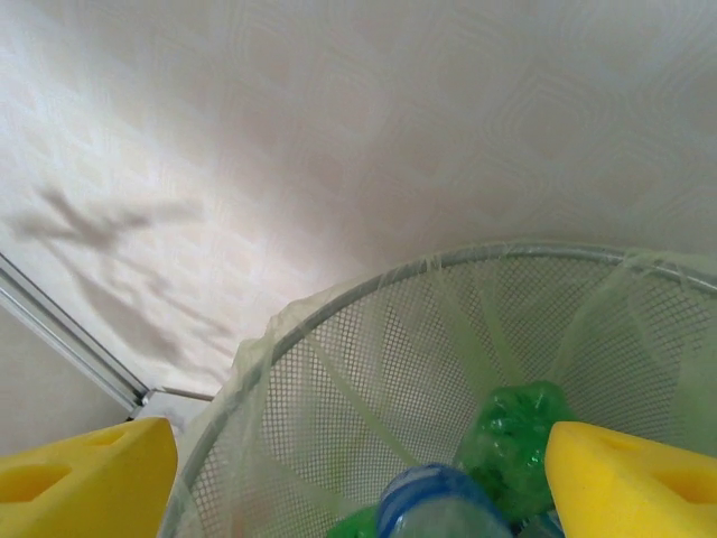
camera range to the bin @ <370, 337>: 261 mm.
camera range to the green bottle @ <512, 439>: 223 mm.
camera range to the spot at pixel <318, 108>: 243 mm.
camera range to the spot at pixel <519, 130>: 212 mm.
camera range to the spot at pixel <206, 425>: 212 mm.
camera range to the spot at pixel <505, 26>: 183 mm.
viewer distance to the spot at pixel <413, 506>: 205 mm.
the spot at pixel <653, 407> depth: 225 mm.
